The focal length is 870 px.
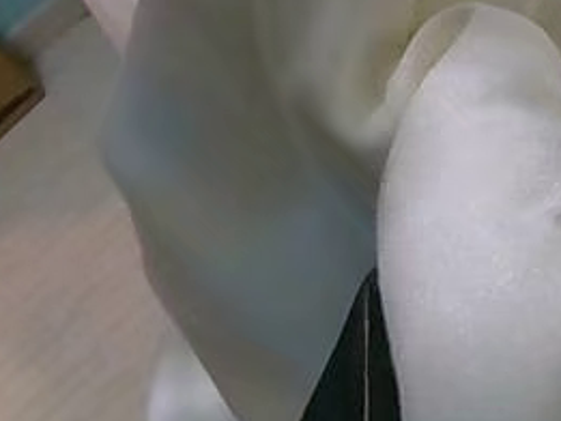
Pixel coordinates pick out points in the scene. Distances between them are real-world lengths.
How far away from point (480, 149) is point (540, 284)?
0.047 ft

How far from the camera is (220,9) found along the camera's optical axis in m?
0.118

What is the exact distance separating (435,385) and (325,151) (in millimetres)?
43

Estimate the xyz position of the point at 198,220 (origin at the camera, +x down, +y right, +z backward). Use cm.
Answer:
(0.1, -1.2, -13.4)

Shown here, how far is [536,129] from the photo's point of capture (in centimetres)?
7.7

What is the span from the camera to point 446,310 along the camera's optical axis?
0.068 metres

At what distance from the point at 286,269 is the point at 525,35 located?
5.1cm

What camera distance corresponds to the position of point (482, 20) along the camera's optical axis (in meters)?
0.089

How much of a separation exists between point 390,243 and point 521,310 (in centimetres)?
1.4

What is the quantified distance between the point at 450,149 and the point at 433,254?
0.011m

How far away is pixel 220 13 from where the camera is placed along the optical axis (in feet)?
0.390

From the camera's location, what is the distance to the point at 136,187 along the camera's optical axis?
0.138 m

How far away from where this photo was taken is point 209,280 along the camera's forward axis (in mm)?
136

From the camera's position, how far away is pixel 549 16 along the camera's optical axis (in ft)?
0.346

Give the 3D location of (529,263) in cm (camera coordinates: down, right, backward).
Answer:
(0.4, 2.0, -6.8)

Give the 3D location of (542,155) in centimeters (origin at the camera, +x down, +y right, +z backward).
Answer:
(-0.5, 2.3, -7.5)

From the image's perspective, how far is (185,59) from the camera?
12.7cm
